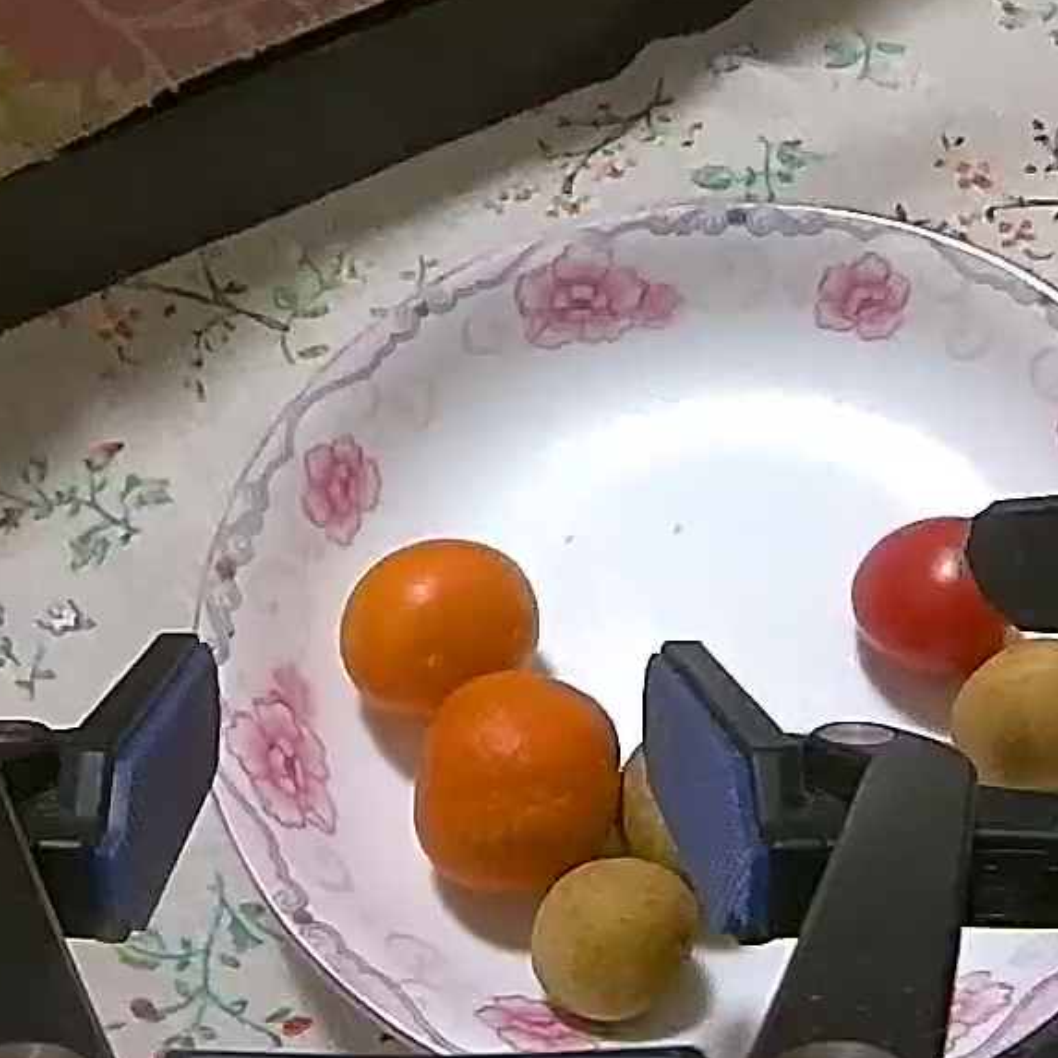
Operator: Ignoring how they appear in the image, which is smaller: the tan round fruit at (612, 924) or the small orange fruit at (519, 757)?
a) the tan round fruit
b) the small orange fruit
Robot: a
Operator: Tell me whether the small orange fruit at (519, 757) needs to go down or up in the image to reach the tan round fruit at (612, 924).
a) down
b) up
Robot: a
